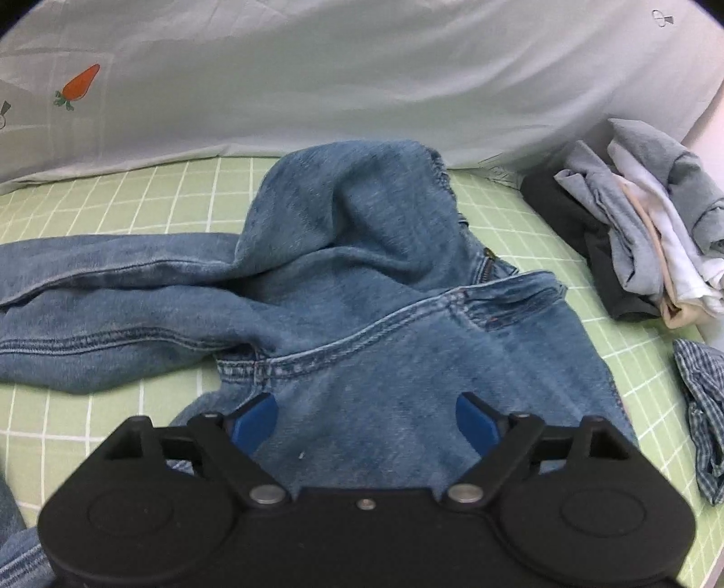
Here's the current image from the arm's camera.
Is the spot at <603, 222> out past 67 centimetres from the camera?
No
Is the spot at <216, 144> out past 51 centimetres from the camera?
No
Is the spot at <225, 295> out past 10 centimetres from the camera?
Yes
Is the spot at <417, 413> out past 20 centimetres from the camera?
No
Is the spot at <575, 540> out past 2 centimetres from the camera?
Yes
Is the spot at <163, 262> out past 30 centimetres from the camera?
No
